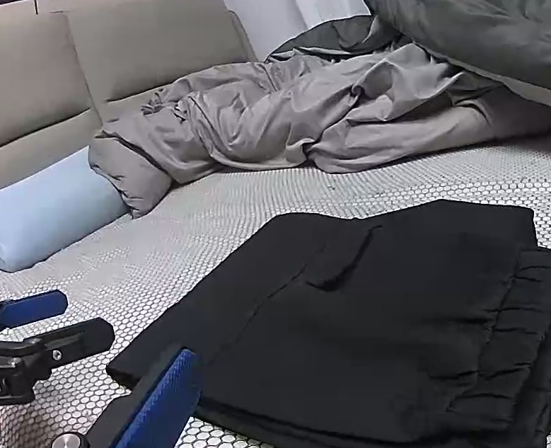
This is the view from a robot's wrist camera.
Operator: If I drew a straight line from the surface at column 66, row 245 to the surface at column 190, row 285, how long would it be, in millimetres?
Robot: 482 millimetres.
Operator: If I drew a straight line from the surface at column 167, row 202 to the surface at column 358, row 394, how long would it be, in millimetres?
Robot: 697 millimetres.
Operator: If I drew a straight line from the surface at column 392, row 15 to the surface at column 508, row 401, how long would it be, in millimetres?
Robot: 809 millimetres.
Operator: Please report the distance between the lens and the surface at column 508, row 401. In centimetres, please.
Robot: 16.2 centimetres.
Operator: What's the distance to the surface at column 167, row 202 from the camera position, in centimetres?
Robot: 84.4 centimetres.
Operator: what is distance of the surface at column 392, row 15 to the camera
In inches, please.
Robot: 30.9 inches.
